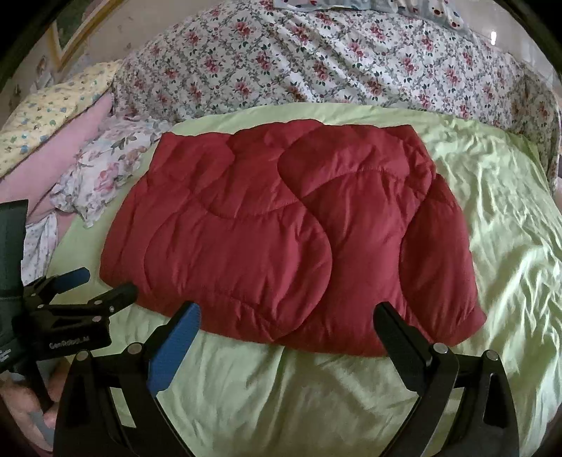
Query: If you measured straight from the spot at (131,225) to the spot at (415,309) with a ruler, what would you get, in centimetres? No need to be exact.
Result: 35 centimetres
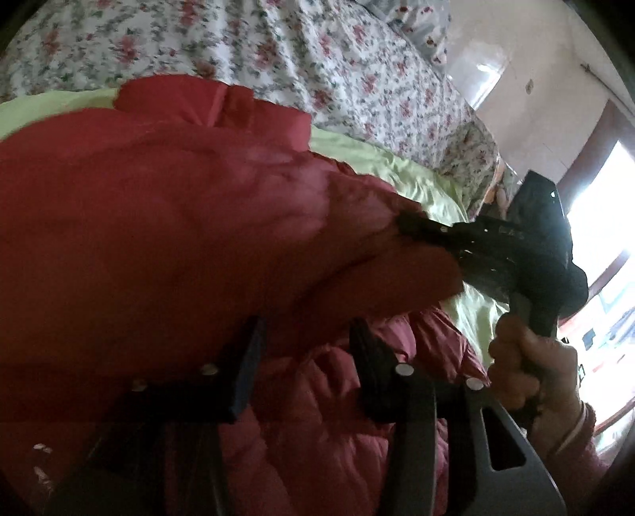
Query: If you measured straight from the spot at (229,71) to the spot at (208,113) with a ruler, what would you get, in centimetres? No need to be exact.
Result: 14 centimetres
